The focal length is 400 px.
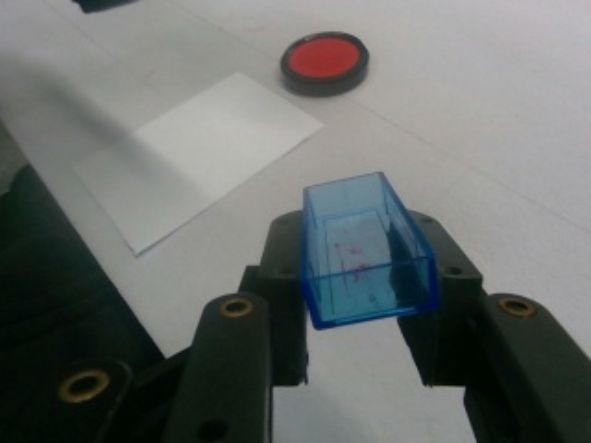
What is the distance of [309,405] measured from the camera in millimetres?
176

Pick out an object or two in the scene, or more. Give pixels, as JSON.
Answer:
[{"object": "clear blue cap", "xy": [366, 250]}]

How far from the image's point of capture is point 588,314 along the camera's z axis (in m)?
0.18

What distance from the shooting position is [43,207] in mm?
325

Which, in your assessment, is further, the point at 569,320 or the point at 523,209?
the point at 523,209

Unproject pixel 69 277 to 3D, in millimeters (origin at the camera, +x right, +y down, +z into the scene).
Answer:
(-135, 34, 247)

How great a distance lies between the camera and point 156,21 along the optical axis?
0.41 m

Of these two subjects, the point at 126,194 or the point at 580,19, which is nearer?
the point at 126,194

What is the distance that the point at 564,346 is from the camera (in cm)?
6.0

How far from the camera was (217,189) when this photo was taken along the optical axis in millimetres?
260

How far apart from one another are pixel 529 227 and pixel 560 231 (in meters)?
0.02

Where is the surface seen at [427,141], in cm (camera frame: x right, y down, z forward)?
(8.7, -5.3, 25.9)

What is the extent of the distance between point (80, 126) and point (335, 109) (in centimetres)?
19.8

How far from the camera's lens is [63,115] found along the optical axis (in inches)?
12.98

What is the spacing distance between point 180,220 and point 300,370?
7.23 inches

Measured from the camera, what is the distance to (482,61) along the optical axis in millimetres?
301

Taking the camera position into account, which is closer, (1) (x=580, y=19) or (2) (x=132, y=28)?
(1) (x=580, y=19)

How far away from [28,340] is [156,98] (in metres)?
0.20
